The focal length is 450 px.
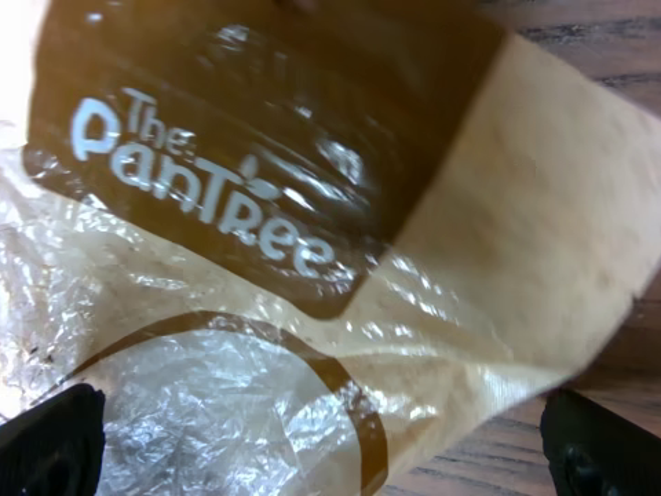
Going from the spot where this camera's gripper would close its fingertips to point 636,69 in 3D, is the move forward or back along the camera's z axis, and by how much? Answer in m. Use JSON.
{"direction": "back", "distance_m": 0.019}

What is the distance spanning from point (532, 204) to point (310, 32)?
0.053 metres

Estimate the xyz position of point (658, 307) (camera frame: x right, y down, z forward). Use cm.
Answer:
(6.7, 1.2, 8.9)

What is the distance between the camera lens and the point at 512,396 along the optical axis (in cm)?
10.0

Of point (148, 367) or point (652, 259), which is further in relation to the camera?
point (148, 367)

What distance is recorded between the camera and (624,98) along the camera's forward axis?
78 millimetres

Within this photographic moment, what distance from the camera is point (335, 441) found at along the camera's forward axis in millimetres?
107

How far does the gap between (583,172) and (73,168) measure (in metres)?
0.106

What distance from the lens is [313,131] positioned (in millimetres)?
88

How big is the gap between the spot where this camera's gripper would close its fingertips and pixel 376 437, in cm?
1.8

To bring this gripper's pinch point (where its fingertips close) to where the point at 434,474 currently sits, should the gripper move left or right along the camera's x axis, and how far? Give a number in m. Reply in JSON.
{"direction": "right", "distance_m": 0.027}

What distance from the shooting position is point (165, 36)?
0.088 metres

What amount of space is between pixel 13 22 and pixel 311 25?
0.213 ft

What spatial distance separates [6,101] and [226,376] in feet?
0.264

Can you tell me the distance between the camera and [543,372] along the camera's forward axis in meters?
0.097

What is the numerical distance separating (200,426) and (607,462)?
89mm

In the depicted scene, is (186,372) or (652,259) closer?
(652,259)

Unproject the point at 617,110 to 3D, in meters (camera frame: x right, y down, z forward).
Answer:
(0.051, -0.024, 0.078)

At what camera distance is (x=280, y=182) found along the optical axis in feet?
0.303

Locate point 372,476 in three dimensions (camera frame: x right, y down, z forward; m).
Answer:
(0.010, 0.057, 0.111)

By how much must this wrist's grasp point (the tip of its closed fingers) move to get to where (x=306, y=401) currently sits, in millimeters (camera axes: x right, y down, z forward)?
(-6, 2, 11)

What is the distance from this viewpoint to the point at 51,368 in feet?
0.375

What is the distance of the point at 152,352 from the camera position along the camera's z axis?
110 mm

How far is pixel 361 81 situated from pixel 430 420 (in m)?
0.075
